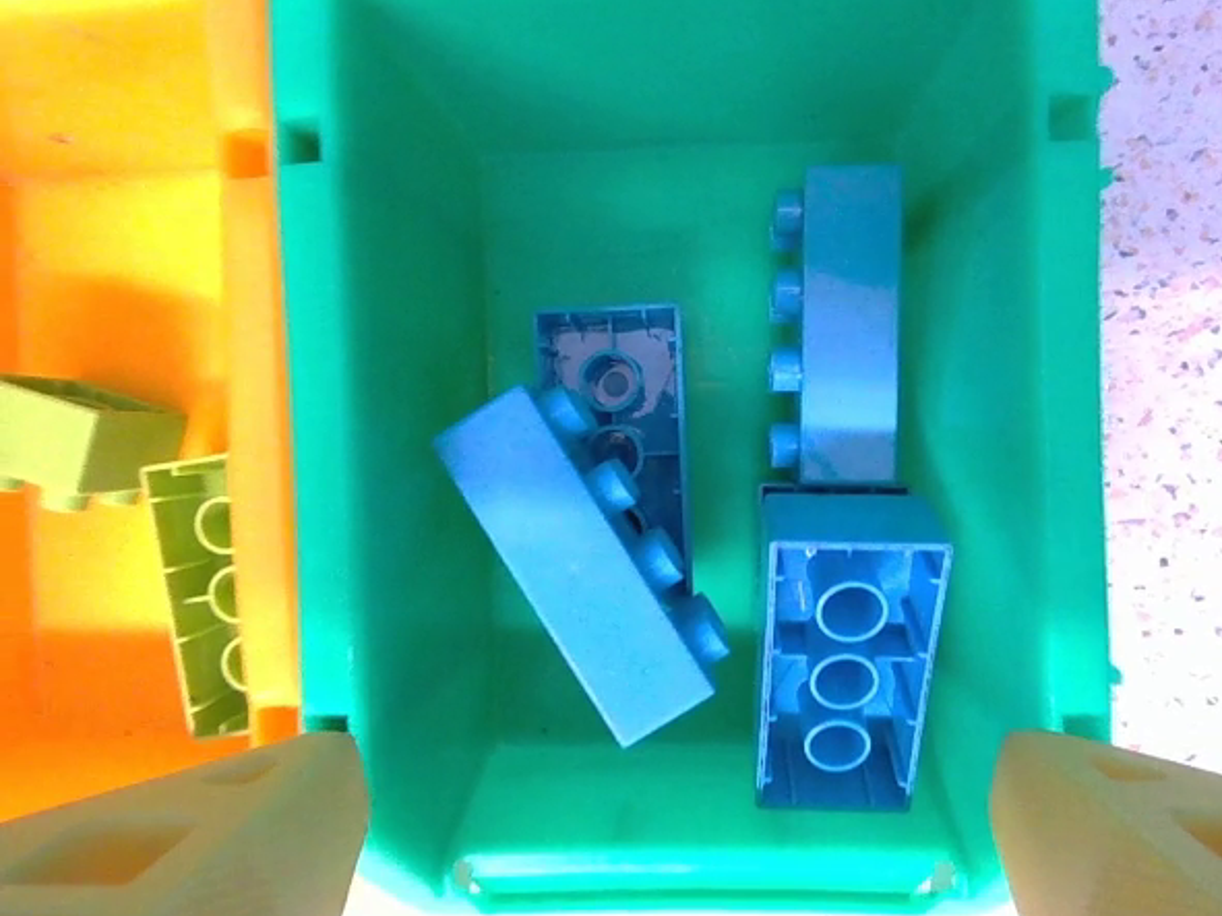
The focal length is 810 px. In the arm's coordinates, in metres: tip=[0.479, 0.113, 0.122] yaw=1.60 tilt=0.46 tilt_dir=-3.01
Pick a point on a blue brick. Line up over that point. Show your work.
Blue brick: pixel (642, 639)
Where the gripper would land: (688, 671)
Gap right in the picture ≈ -0.008 m
Gap up in the picture ≈ 0.005 m
Picture right, in the arm's axes = (cos(yaw), sin(yaw)) = (cos(1.60), sin(1.60)) = (-0.029, 1.000)
Picture up, in the arm's axes = (-sin(yaw), cos(yaw)) = (-1.000, -0.029)
Move = gap right * picture right + gap up * picture up = -0.008 * (-0.029, 1.000) + 0.005 * (-1.000, -0.029) = (-0.005, -0.008) m
New position = tip + move = (0.479, 0.113) + (-0.005, -0.008) = (0.474, 0.105) m
Length of the move = sqrt((-0.005)^2 + (-0.008)^2) = 0.009 m
Lined up before the move (within 0.02 m)? 0.009 < 0.02, so yes
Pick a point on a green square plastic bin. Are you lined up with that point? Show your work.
Green square plastic bin: pixel (517, 141)
Where the gripper would land: (688, 671)
Gap right in the picture ≈ -0.039 m
Gap up in the picture ≈ 0.108 m
Picture right, in the arm's axes = (cos(yaw), sin(yaw)) = (cos(1.60), sin(1.60)) = (-0.029, 1.000)
Picture up, in the arm's axes = (-sin(yaw), cos(yaw)) = (-1.000, -0.029)
Move = gap right * picture right + gap up * picture up = -0.039 * (-0.029, 1.000) + 0.108 * (-1.000, -0.029) = (-0.107, -0.042) m
New position = tip + move = (0.479, 0.113) + (-0.107, -0.042) = (0.372, 0.071) m
Length of the move = sqrt((-0.107)^2 + (-0.042)^2) = 0.115 m
Lined up (within 0.02 m)? 0.115 >= 0.02, so no
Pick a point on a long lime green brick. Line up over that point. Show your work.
Long lime green brick: pixel (187, 493)
Where the gripper would land: (688, 671)
Gap right in the picture ≈ -0.115 m
Gap up in the picture ≈ 0.030 m
Picture right, in the arm's axes = (cos(yaw), sin(yaw)) = (cos(1.60), sin(1.60)) = (-0.029, 1.000)
Picture up, in the arm's axes = (-sin(yaw), cos(yaw)) = (-1.000, -0.029)
Move = gap right * picture right + gap up * picture up = -0.115 * (-0.029, 1.000) + 0.030 * (-1.000, -0.029) = (-0.027, -0.116) m
New position = tip + move = (0.479, 0.113) + (-0.027, -0.116) = (0.452, -0.003) m
Length of the move = sqrt((-0.027)^2 + (-0.116)^2) = 0.119 m
Lined up before the move (within 0.02 m)? 0.119 >= 0.02, so no
